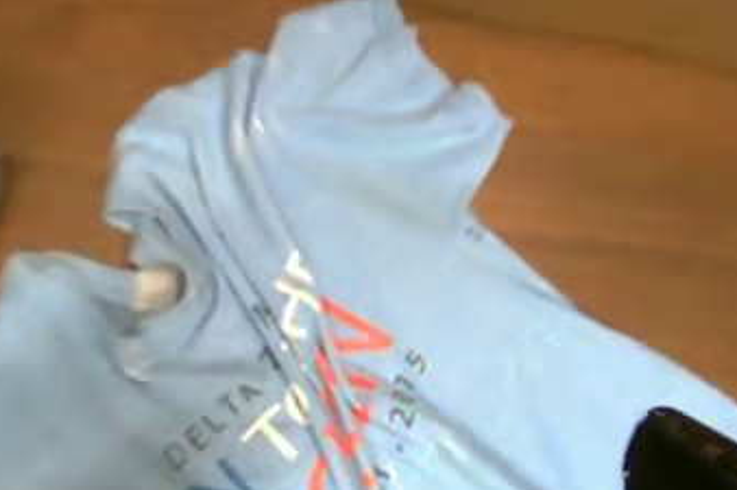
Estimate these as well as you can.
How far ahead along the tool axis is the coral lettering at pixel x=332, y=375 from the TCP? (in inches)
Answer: ~11.1 in
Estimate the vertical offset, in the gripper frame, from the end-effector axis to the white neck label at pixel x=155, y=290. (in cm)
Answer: down 18.7 cm
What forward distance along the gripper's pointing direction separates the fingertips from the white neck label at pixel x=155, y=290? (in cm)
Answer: ~30.4 cm
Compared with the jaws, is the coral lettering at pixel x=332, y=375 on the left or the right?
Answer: right
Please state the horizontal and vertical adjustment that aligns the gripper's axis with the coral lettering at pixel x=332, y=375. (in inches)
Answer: right 0.7 in; down 9.4 in
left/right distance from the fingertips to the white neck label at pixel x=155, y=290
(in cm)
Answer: left 9.3 cm
